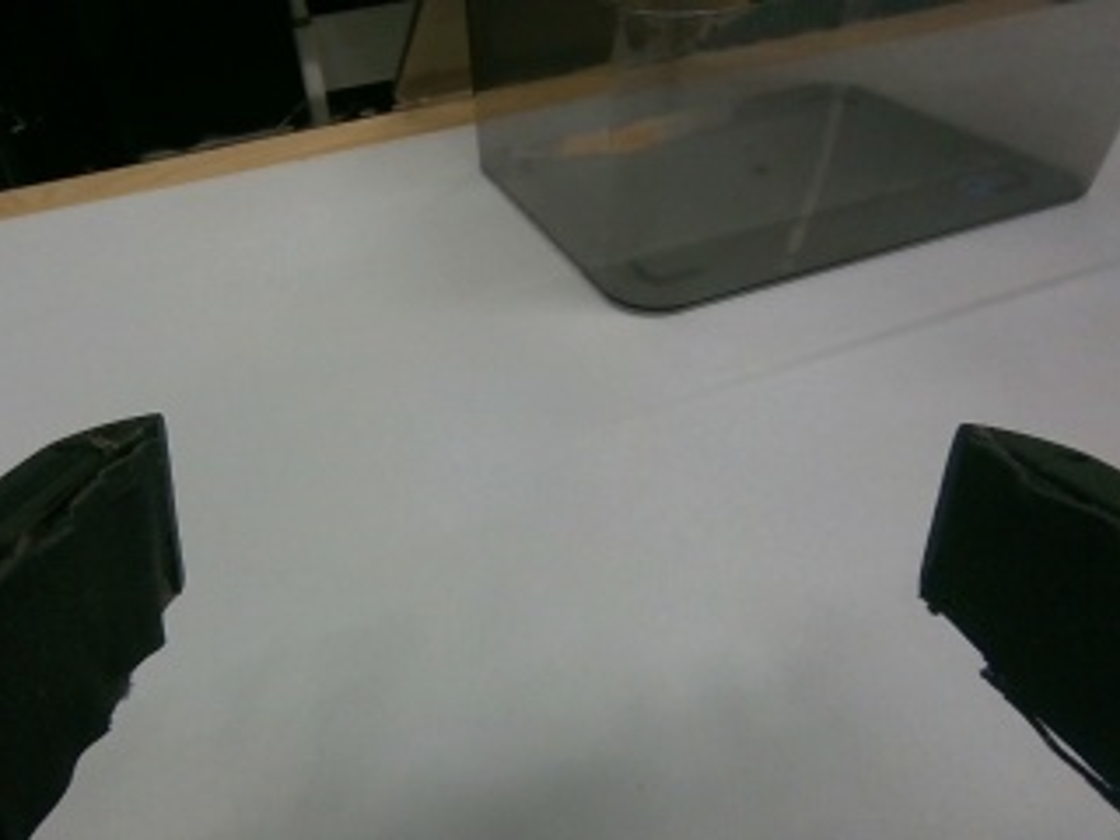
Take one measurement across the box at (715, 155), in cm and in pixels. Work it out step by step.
True size ≈ 25.2 cm
Opposite edges: (481, 155), (1104, 155)
Size in the image = 1104 − 481 = 623 px
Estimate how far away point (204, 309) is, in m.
0.294
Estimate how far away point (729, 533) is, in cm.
19.6
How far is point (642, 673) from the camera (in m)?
0.168
